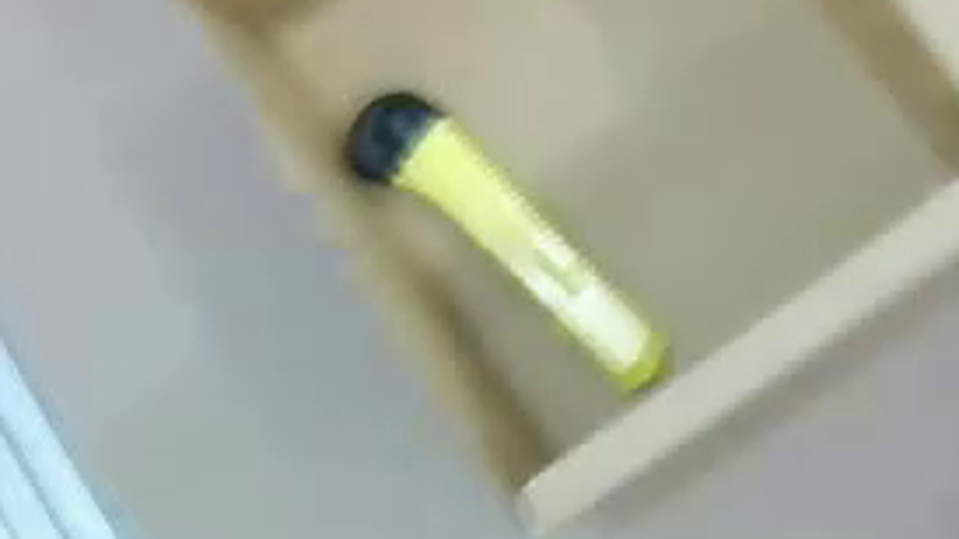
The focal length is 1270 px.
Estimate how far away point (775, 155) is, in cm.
43.2
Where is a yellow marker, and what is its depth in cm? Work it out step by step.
Location: (505, 246)
Opposite edges: (361, 113), (667, 358)
Apparent size = √((667 - 361)² + (358 - 113)²) = 392 px
True size ≈ 14.5 cm
Distance = focal length × true size / apparent size = 1270 × 14.5 / 392 = 47.0 cm
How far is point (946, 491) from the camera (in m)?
0.418
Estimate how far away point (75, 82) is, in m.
0.517
